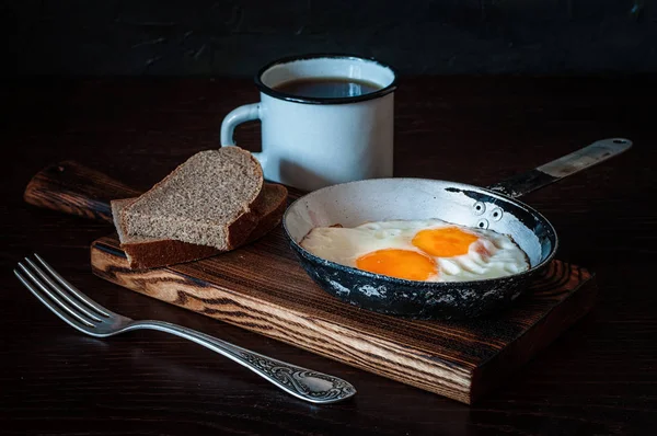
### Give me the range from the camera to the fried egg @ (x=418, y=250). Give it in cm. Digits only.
77.2

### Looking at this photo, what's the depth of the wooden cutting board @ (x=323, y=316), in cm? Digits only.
73.7

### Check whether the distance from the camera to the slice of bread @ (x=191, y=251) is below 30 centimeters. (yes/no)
no

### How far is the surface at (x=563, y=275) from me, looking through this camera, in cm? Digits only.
78.3

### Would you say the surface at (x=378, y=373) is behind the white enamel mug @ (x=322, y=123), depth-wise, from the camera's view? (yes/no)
no

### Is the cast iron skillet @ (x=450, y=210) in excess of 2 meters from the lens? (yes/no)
no

